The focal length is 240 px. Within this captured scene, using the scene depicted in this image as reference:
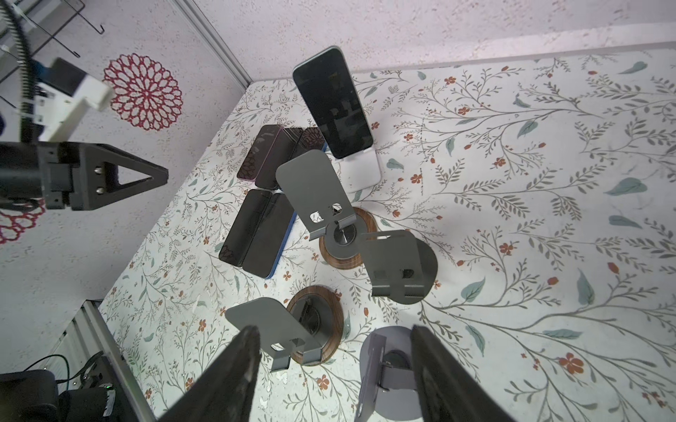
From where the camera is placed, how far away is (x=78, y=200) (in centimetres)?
24.4

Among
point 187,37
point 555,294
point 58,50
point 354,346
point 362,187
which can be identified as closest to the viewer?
point 555,294

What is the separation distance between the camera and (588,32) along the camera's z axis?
0.349 meters

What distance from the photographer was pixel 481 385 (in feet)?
0.757

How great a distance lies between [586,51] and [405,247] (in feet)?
1.338

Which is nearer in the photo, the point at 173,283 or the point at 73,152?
the point at 73,152

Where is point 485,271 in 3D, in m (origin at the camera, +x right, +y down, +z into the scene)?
(0.172, 0.072, 0.271)

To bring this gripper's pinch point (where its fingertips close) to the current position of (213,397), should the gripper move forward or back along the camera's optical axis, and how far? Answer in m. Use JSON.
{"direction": "back", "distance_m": 0.033}

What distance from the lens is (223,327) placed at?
1.272 ft

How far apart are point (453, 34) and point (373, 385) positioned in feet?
1.714

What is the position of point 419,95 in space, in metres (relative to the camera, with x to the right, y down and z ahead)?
(0.153, -0.186, 0.432)

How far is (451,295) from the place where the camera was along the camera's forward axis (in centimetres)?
27.5

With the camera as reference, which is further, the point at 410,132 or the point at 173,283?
the point at 173,283

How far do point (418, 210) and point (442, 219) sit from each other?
1.38 inches

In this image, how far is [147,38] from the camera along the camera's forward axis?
59.3cm

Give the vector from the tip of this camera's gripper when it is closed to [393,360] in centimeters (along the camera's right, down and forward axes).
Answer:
(6.6, 11.5, 17.2)

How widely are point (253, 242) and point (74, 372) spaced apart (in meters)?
0.465

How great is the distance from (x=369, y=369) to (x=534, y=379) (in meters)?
0.165

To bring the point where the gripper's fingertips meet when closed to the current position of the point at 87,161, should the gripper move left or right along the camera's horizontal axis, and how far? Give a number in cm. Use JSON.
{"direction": "left", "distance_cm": 25.4}

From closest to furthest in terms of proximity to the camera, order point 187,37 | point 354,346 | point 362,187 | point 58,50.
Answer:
point 354,346
point 362,187
point 58,50
point 187,37

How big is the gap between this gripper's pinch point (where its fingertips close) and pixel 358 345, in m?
0.230

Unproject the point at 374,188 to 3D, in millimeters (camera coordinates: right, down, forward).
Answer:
(63, -24, 384)

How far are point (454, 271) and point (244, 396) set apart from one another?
0.268 metres

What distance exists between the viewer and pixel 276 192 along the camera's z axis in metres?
0.482

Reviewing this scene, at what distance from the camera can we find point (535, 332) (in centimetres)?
23.1

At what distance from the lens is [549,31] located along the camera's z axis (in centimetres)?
36.8

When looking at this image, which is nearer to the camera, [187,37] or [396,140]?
[396,140]
